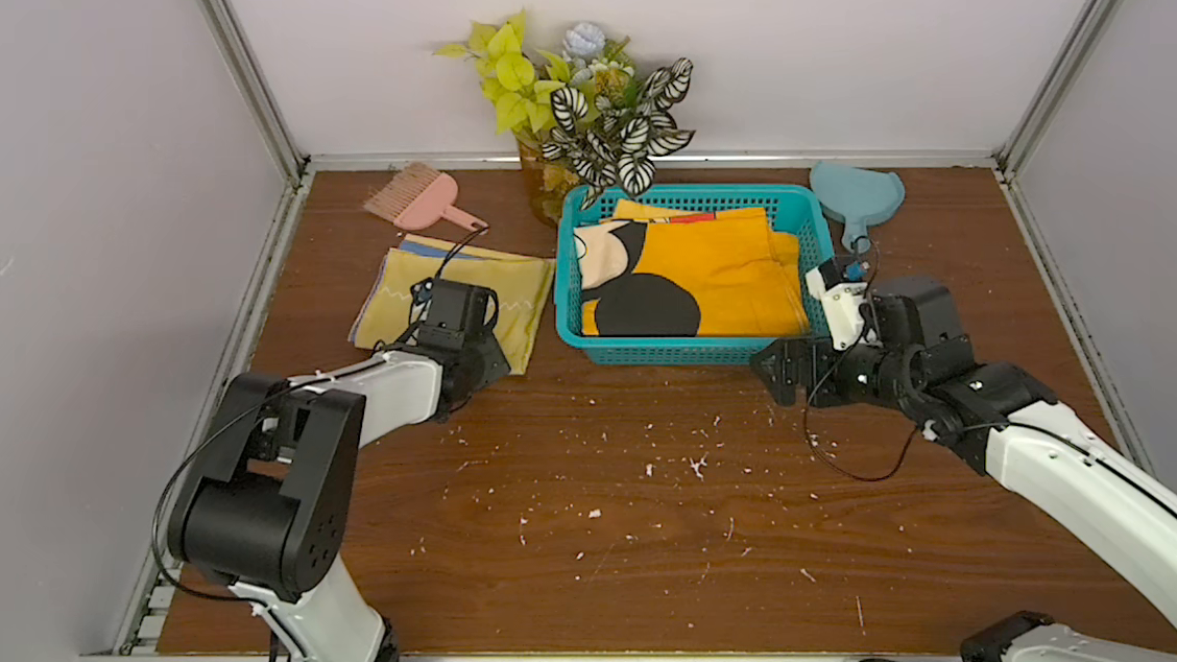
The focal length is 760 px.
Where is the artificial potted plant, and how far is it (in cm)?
(595, 113), 93.2 cm
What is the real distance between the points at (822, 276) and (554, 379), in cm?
38.7
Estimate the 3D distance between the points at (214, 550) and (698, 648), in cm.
51.3
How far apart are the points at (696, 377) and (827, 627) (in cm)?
31.6
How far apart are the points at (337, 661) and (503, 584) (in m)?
0.246
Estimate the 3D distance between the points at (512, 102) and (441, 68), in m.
0.125
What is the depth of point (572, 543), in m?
0.854
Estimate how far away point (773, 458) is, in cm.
91.8
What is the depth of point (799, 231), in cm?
106.0
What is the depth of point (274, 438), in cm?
53.5
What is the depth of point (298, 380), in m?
0.537
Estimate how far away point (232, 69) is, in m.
1.092
